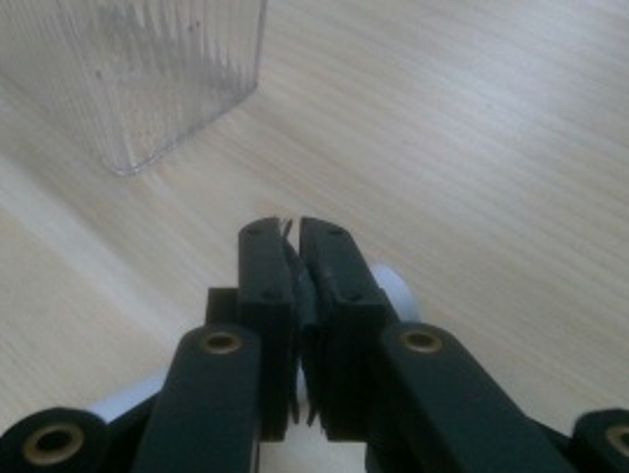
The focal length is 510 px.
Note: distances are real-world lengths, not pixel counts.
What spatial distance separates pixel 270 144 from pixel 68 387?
0.394 ft

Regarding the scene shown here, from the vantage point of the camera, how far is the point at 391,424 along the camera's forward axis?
7.2 cm

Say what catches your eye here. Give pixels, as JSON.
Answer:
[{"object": "handle", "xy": [394, 286]}]

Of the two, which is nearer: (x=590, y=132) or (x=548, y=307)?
(x=548, y=307)

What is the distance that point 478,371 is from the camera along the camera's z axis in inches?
2.70

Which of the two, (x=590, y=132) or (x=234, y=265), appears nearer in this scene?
(x=234, y=265)

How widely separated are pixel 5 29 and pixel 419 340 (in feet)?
0.589

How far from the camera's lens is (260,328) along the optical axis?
0.077m

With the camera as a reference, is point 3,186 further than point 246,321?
Yes

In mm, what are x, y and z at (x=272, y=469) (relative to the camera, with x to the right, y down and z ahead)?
(-12, 66, 145)

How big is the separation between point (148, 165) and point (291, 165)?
58 mm

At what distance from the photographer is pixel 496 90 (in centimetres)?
24.4

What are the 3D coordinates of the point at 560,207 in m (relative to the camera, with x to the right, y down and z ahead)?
(0.093, -0.011, 0.210)

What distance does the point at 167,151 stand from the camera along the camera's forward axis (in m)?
0.200

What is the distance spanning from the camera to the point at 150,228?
18.2cm

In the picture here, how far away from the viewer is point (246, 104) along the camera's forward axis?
0.223 m

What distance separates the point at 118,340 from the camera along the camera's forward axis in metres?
0.158

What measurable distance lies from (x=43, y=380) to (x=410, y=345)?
0.415 feet
